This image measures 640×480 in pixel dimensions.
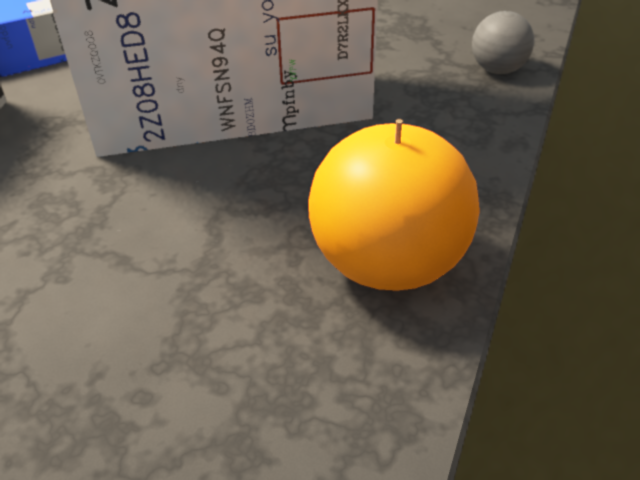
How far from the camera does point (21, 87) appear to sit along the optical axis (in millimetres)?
446

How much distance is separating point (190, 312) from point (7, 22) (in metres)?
0.271

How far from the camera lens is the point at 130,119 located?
372 millimetres

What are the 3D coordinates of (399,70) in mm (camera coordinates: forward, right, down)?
(453, 54, -116)

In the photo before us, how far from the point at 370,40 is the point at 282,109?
0.210ft

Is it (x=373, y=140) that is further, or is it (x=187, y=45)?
(x=187, y=45)

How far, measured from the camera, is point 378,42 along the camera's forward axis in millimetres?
485

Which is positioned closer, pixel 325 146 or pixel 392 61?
pixel 325 146

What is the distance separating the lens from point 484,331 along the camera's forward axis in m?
0.284

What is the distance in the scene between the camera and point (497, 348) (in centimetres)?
117.2

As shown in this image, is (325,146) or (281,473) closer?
(281,473)

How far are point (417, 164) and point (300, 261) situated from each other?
0.084m

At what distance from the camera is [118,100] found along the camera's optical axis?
0.363m

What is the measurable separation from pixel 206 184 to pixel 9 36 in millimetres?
197

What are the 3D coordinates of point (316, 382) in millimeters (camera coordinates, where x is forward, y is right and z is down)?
(266, -1, 57)

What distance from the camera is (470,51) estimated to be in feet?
1.548

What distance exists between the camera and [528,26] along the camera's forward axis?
423mm
